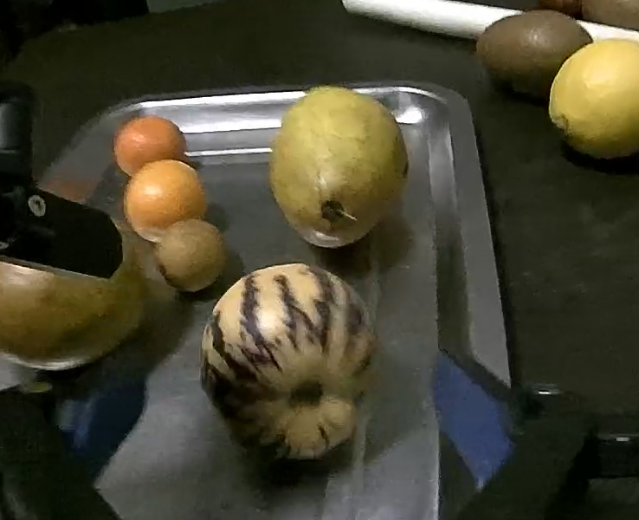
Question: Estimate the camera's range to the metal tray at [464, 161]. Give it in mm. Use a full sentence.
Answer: The camera depth at the metal tray at [464, 161] is 268 millimetres.

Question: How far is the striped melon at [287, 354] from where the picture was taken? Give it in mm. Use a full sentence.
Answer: Looking through the camera, the striped melon at [287, 354] is about 138 millimetres away.

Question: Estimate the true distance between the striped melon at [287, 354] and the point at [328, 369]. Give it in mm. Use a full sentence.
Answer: distance from the striped melon at [287, 354] to the point at [328, 369] is roughly 10 millimetres

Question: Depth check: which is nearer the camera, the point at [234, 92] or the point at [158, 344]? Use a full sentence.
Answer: Out of the point at [234, 92] and the point at [158, 344], closest to the camera is the point at [158, 344].

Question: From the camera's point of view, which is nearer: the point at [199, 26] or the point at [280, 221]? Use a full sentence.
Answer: Of the point at [199, 26] and the point at [280, 221], the one in front from the camera's view is the point at [280, 221].

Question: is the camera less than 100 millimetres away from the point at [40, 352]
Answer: No

